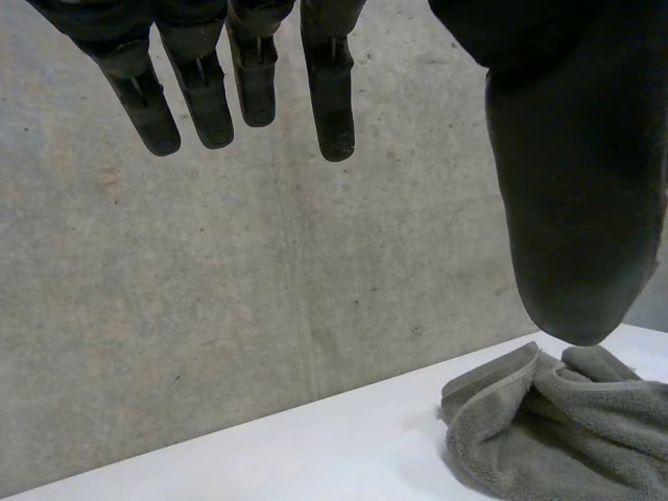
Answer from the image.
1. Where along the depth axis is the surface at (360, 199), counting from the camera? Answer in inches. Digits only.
28.1
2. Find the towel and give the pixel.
(565, 427)
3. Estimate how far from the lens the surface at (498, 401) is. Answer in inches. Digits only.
18.1
